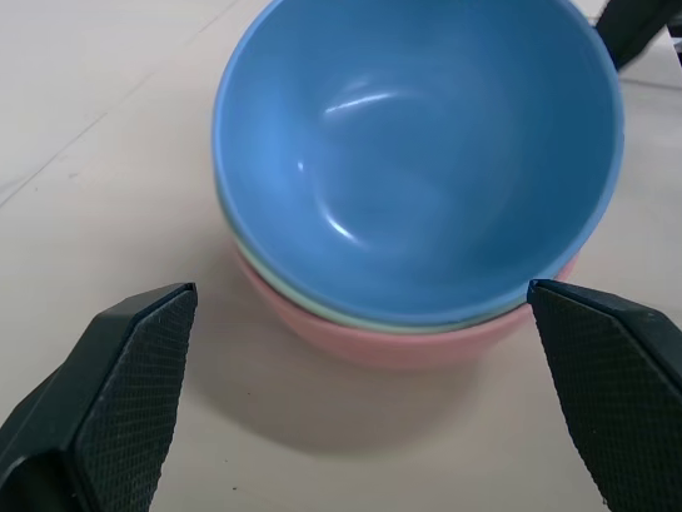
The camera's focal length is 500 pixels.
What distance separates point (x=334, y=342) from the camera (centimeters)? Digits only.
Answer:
17
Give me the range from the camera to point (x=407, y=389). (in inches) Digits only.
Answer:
8
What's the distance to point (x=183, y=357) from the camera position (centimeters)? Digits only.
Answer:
9
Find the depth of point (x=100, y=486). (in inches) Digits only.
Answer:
2
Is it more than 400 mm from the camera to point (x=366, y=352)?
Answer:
no
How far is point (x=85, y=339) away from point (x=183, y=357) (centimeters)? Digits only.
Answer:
2
